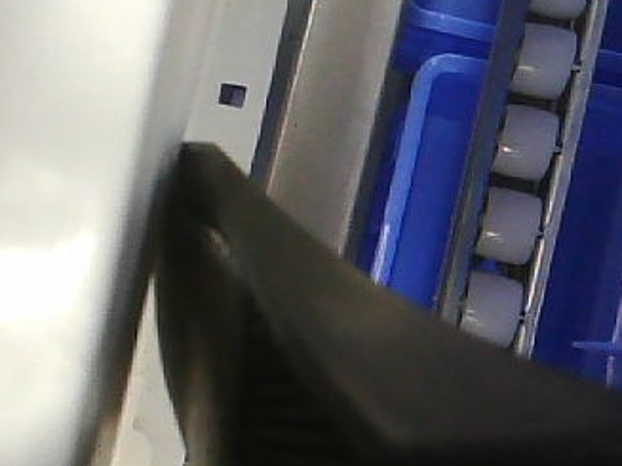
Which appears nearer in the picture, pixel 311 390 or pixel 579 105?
pixel 311 390

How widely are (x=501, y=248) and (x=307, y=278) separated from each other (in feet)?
1.016

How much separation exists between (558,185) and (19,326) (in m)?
0.330

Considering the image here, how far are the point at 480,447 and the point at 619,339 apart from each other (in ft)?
0.914

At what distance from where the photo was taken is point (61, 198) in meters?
0.087

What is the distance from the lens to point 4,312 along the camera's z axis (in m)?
0.084

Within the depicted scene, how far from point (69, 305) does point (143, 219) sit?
0.045 ft

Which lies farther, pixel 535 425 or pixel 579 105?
pixel 579 105

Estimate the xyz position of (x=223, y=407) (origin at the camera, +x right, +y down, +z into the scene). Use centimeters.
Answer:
(-0.9, 1.8, 9.4)

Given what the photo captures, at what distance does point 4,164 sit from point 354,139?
24.0 cm

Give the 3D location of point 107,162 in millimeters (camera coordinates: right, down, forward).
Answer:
(-20, -7, 89)

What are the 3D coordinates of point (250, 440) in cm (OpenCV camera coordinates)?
(-0.6, 1.9, 8.5)

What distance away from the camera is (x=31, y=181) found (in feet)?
0.284

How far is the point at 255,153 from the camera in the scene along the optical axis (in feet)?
1.037

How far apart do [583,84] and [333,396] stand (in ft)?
1.134

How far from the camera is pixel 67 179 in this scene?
8.8 centimetres

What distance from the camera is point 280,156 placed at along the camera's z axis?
1.038 ft

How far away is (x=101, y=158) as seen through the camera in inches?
3.49

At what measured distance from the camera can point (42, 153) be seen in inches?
3.42

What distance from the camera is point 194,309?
0.106 m
